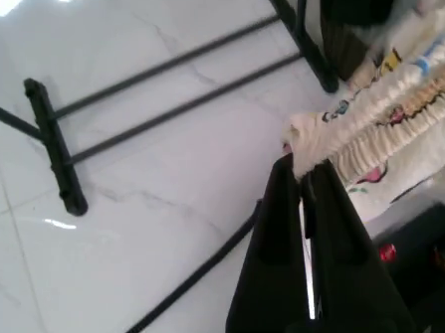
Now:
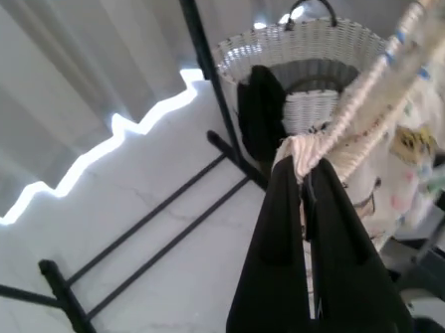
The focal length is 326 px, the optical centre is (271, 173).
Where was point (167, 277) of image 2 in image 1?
[173, 144]
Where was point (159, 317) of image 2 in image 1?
[153, 186]
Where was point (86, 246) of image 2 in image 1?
[84, 78]
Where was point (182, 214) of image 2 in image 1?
[208, 74]
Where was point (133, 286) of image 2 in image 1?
[131, 142]
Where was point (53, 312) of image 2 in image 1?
[34, 144]
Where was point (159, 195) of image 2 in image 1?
[186, 43]
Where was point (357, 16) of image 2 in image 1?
out of view
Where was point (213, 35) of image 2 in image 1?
out of view
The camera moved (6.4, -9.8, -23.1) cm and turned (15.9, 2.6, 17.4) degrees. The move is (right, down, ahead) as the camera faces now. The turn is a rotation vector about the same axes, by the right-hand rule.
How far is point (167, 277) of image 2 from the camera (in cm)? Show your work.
In image 1: (173, 144)
Lens distortion: small
Without the rotation = (173, 144) rotated by (-15.9, -2.6, -17.4) degrees = (164, 269)
Shift in y = 269 − 277 = -8 px, too small to triangulate
Depth by eye ≈ 104.2 cm
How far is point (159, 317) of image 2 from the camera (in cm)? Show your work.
In image 1: (153, 186)
Lens distortion: small
Without the rotation = (153, 186) rotated by (-15.9, -2.6, -17.4) degrees = (152, 321)
Shift in x = 152 − 159 = -7 px, too small to triangulate
Depth by eye ≈ 98.1 cm
